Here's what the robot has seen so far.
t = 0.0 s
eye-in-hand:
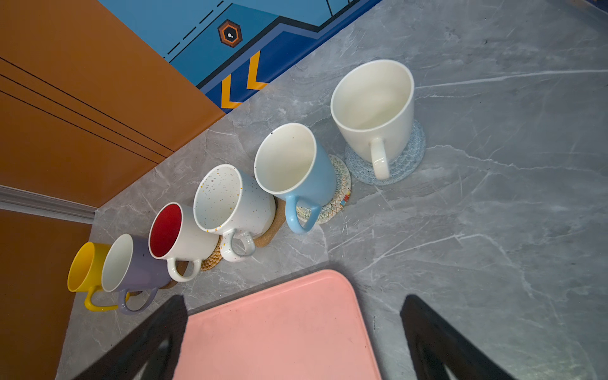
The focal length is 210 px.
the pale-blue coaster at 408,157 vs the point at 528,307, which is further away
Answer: pale-blue coaster at 408,157
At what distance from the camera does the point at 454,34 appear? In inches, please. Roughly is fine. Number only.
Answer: 12
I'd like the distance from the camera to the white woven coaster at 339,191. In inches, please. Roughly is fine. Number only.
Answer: 12
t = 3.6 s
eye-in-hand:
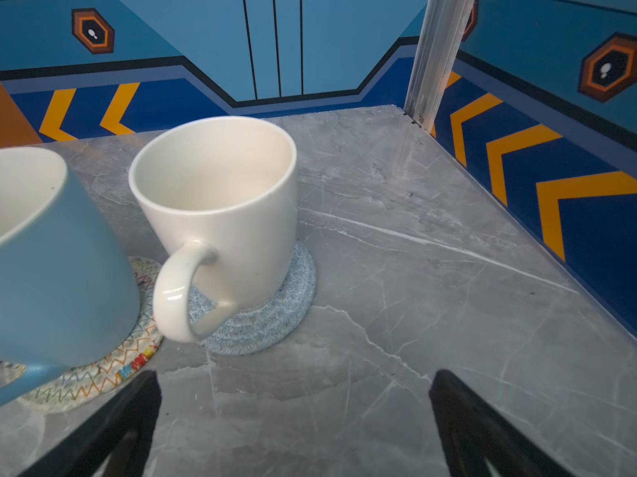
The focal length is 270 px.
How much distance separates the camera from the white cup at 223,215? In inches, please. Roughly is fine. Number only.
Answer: 4
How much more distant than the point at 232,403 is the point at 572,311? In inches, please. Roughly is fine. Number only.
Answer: 2
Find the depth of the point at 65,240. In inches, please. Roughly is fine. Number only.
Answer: 4
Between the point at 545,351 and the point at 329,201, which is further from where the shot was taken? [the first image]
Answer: point at 329,201
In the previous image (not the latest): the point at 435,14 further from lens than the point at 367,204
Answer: yes
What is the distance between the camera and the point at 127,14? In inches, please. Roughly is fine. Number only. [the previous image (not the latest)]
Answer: 14
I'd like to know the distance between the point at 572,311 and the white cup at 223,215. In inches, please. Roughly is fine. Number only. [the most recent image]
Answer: 10
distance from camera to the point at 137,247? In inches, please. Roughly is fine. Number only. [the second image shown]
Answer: 9
